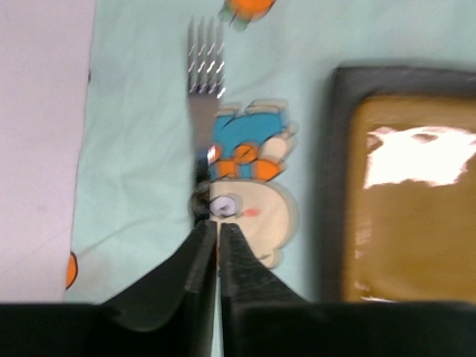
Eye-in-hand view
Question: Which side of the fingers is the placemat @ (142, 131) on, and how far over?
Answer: left by 58 millimeters

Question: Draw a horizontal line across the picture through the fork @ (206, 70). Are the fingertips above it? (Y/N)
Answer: N

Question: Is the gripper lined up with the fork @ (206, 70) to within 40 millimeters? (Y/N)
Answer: N

